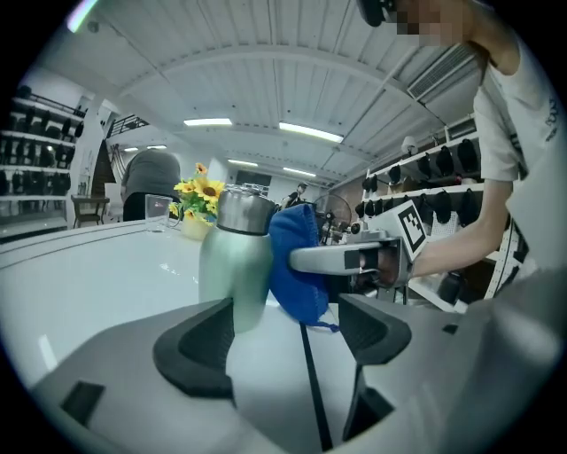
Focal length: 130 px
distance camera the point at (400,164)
roughly 1218 mm
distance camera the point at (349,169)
roughly 4001 mm
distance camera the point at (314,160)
roughly 4129 mm
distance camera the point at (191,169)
roughly 3760 mm
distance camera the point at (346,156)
roughly 3239 mm
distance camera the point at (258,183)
roughly 4851 mm
